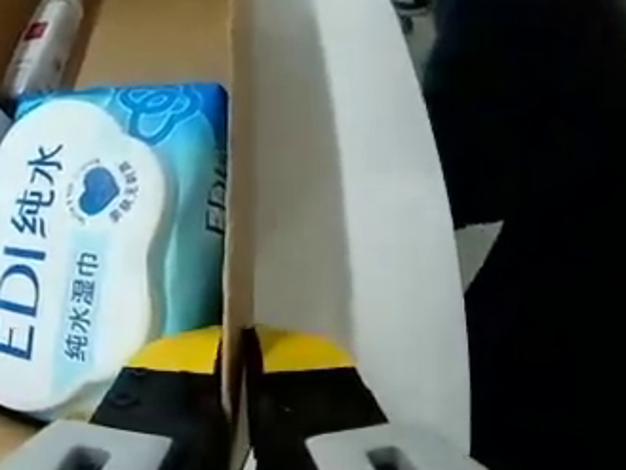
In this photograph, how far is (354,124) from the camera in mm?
196

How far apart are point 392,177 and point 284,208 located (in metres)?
0.053

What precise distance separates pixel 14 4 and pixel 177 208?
18.9 cm

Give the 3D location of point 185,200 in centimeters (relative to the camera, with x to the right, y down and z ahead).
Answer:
(-4.0, -1.0, 12.3)

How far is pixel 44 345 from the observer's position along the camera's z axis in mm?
99

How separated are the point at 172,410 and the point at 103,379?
4.1 cm

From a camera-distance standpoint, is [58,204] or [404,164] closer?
[58,204]

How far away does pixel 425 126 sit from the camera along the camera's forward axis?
0.197m

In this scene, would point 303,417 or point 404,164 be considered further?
point 404,164

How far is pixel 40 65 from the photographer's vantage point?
17.1 cm

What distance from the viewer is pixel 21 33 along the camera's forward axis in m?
0.174

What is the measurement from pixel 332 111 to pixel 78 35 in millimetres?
175

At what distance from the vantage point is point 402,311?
17.1 cm

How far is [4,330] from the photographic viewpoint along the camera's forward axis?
0.322ft

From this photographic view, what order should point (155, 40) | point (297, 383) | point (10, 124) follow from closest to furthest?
1. point (297, 383)
2. point (10, 124)
3. point (155, 40)

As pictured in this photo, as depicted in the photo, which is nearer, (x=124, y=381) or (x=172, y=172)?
(x=124, y=381)

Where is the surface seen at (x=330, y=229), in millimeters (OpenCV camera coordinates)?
(8, -2, 180)

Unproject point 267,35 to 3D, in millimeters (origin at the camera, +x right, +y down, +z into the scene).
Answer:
(-24, -116, 214)

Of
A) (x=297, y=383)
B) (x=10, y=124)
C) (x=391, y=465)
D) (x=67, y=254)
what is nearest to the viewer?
(x=391, y=465)

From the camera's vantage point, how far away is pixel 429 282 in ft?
0.572

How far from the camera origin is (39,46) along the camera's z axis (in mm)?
170

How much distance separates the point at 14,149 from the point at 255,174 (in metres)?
0.108

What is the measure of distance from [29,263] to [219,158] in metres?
0.074
